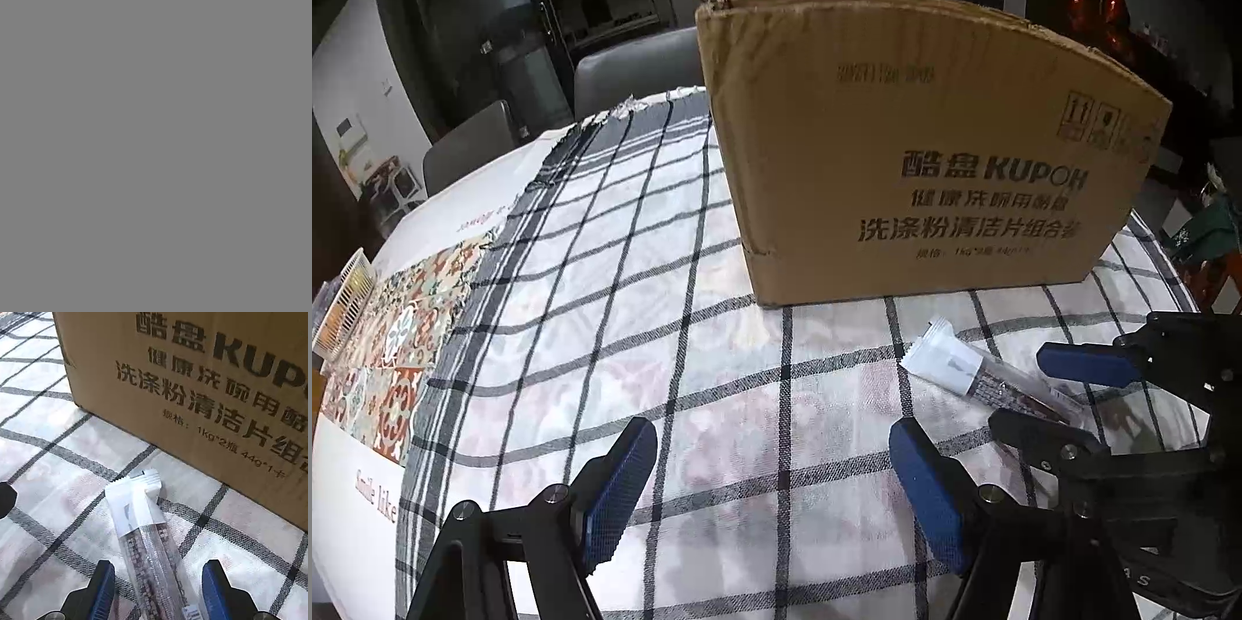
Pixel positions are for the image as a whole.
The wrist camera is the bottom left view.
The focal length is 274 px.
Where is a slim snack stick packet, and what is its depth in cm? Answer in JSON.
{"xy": [154, 569], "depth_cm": 12.6}
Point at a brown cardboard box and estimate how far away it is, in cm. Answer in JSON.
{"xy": [243, 357], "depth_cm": 9.0}
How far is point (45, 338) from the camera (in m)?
0.269
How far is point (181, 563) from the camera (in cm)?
13.6
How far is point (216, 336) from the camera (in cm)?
8.9
